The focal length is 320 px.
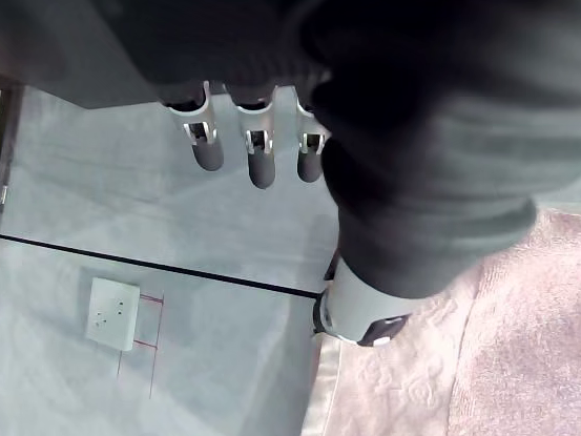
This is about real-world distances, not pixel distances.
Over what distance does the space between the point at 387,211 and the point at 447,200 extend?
12 mm

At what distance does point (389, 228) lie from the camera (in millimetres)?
70

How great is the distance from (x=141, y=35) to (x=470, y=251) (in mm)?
91

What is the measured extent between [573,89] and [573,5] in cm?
1.4

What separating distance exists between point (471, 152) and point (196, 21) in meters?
0.060

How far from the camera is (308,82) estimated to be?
0.074 metres

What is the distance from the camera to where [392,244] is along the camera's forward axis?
73 mm

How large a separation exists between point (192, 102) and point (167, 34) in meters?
0.048

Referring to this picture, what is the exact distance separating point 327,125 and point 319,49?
15mm

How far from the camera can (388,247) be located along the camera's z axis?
2.90 inches

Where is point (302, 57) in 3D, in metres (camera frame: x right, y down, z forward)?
(0.003, -0.033, 0.066)

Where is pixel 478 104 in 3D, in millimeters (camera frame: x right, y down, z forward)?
(29, -17, 48)

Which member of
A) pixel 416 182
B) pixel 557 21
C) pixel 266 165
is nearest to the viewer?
pixel 557 21

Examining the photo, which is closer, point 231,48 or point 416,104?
point 416,104

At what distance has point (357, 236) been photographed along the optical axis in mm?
77

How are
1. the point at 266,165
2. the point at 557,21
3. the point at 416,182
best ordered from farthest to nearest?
the point at 266,165
the point at 416,182
the point at 557,21

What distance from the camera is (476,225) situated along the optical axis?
7.1 centimetres

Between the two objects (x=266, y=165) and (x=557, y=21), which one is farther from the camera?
(x=266, y=165)

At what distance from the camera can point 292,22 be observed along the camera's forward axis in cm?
6.0

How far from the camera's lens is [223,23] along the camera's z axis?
0.223 ft

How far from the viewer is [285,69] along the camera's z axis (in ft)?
0.239

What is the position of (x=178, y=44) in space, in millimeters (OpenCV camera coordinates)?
(-26, -40, 75)

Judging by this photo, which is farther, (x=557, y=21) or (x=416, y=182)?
(x=416, y=182)
